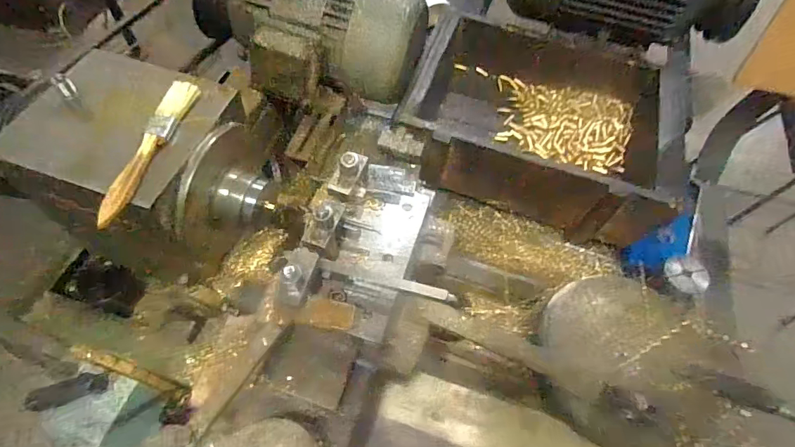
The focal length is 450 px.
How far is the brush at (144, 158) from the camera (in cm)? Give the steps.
Edges: (192, 81), (96, 227)
True size across the view ≈ 15.5 cm
Size in the image = √((192 − 96)² + (227 − 81)²) = 175 px
Depth = focal length × true size / size in the image = 450 × 15.5 / 175 = 39.9 cm
